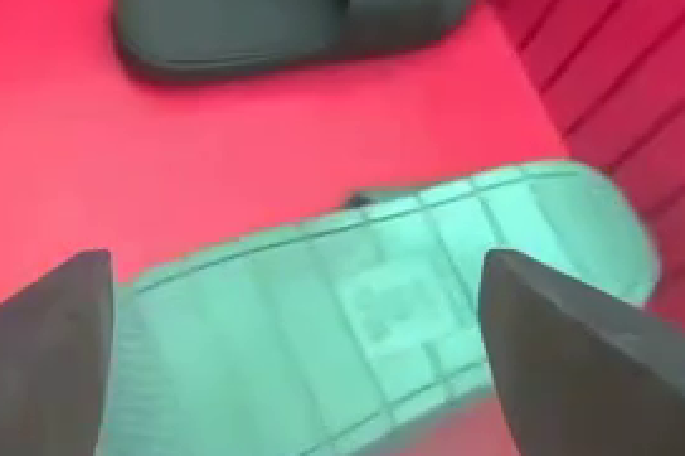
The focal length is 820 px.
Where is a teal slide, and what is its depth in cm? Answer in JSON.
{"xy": [298, 336], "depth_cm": 32.1}
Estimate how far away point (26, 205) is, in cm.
42.6
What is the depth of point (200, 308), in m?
0.327
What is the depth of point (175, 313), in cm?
32.7
